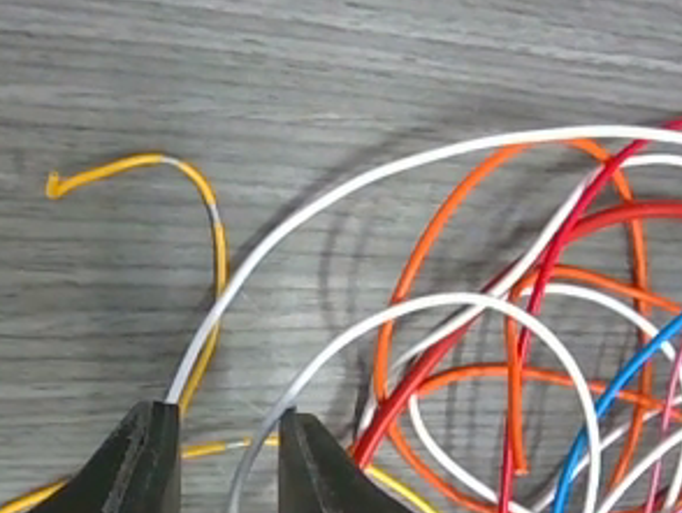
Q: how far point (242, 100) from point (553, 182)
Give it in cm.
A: 6.4
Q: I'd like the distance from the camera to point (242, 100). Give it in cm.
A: 15.7
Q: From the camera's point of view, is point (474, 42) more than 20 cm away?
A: No.
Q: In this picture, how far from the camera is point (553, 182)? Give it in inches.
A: 7.2
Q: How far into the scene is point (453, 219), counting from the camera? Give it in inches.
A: 6.9
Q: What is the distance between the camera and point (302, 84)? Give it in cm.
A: 16.1
